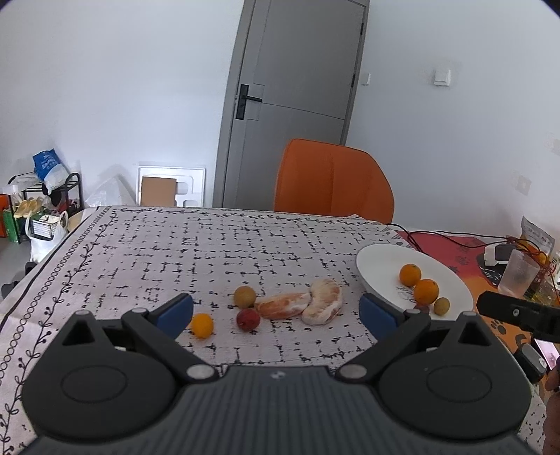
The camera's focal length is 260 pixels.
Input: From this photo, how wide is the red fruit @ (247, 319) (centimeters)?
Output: 2.5 centimeters
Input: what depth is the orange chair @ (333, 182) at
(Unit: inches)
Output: 35.0 inches
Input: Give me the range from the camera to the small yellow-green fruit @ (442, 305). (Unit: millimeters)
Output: 312 millimeters
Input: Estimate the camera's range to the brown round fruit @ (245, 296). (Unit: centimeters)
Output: 28.9 centimeters
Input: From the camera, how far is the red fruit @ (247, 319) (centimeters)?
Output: 25.7 centimeters
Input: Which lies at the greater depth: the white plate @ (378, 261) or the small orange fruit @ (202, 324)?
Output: the white plate
